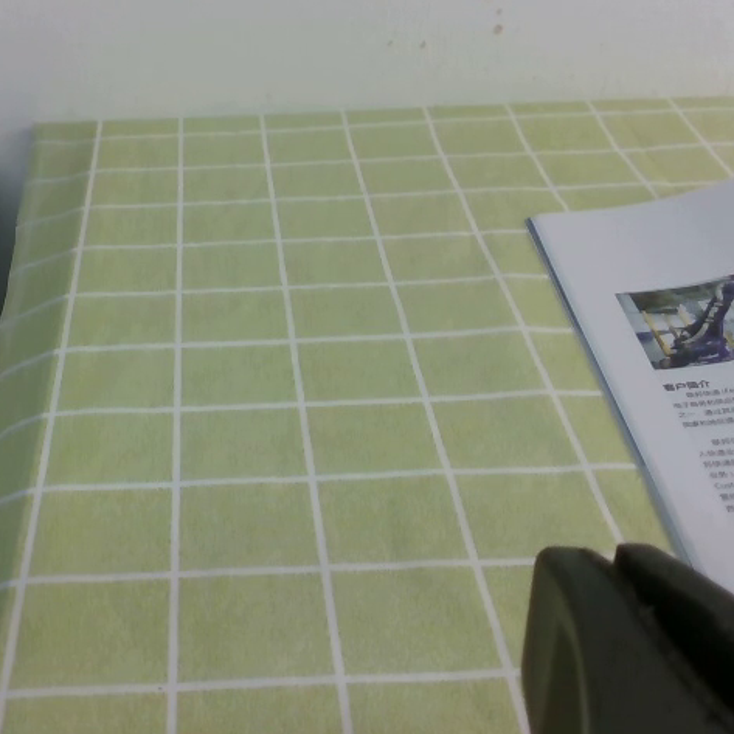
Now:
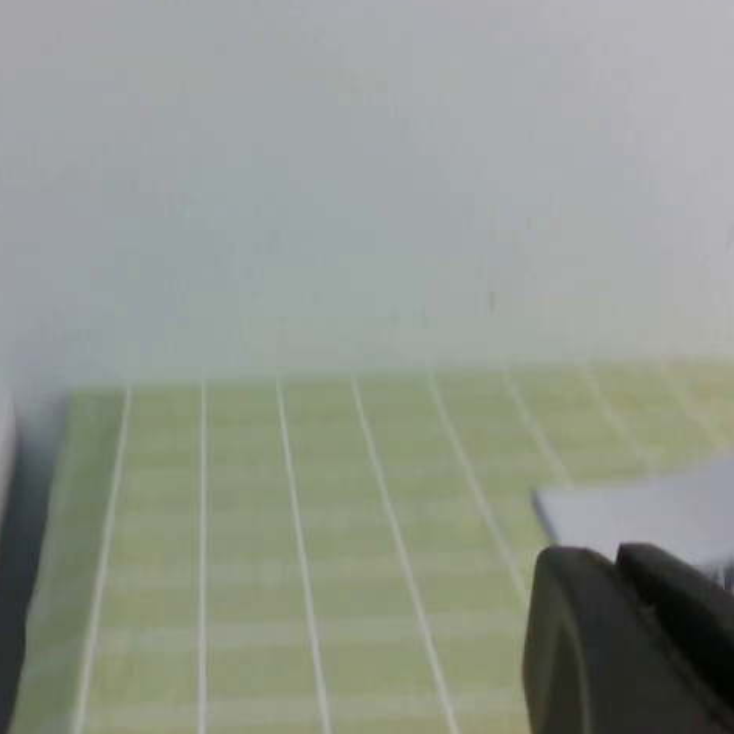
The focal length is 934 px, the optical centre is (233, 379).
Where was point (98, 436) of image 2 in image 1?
[67, 165]
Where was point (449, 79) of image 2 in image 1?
out of view
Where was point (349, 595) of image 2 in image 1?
[332, 312]
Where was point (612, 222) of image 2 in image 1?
out of view
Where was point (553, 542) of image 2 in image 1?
[546, 263]
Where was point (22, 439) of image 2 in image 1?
out of view
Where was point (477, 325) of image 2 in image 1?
[479, 48]
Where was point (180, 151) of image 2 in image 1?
out of view
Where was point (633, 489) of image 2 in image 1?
[634, 214]
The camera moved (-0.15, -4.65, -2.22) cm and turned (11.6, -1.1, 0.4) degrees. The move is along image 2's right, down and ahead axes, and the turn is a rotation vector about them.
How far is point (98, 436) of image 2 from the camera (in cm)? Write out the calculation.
In image 1: (67, 165)
Lens distortion: small
With the camera's turn undone = (67, 165) rotated by (-11.6, 1.1, -0.4) degrees = (89, 359)
Shift in y = 359 - 436 = -77 px
Pixels from centre = 359 - 379 = -20 px
Depth = (focal length × move down - pixels from centre × move ahead) / shift = (934 × (-4.65) - (-20) × (-2.22)) / (-77) = (-4343.1 - 44.4) / (-77) = -4387.5 / (-77) = 57.0 cm
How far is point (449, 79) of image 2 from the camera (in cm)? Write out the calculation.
In image 1: out of view, so can't triangulate
Estimated depth ≈ 54.1 cm
